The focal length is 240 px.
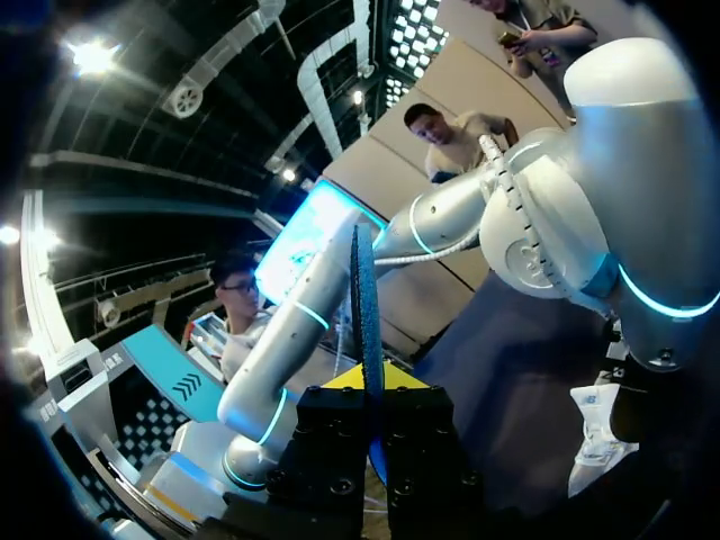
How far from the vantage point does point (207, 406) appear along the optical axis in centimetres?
166.6

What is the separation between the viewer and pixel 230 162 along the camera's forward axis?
4070mm

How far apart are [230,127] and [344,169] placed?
352.0 centimetres

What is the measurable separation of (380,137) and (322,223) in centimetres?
105.3

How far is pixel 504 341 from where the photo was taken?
62.1 cm

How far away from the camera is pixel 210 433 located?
0.377 m

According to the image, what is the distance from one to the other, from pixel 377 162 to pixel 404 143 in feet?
1.228

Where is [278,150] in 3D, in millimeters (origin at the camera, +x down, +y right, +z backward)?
(-3112, -2397, -4879)

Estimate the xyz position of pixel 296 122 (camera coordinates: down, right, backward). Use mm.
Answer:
(-3639, -1870, -4488)

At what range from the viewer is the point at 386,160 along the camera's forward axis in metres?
2.006

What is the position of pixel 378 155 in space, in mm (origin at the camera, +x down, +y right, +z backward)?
(-1114, 24, -1986)

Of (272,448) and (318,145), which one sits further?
(318,145)

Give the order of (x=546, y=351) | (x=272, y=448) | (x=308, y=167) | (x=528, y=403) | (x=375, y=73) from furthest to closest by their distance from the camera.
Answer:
(x=308, y=167) → (x=375, y=73) → (x=546, y=351) → (x=528, y=403) → (x=272, y=448)

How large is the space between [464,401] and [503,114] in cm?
266.6

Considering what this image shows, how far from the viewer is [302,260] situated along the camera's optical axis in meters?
1.787

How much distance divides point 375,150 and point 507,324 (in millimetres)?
1930

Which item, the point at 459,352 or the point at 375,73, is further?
the point at 375,73

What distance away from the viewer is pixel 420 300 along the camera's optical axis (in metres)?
2.143

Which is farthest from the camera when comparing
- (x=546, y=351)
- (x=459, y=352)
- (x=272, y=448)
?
(x=459, y=352)

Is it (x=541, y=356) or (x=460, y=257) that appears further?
(x=460, y=257)

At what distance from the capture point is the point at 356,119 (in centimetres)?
530.7

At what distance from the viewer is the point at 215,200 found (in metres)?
4.647

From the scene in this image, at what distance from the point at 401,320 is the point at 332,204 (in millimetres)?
1244
